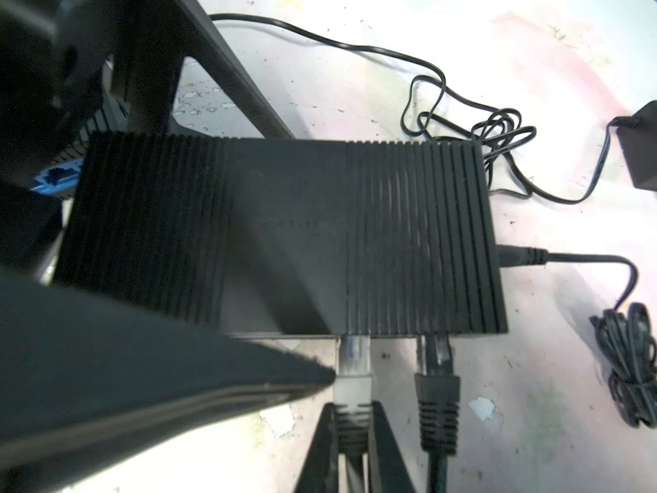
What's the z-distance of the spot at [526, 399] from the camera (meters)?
0.125
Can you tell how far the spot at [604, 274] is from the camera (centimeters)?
15.2
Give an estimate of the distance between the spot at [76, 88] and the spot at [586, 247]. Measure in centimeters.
23.8
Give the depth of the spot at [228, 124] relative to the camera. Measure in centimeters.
17.8
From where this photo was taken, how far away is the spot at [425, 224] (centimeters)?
9.3
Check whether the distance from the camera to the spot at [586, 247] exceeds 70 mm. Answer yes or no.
Yes
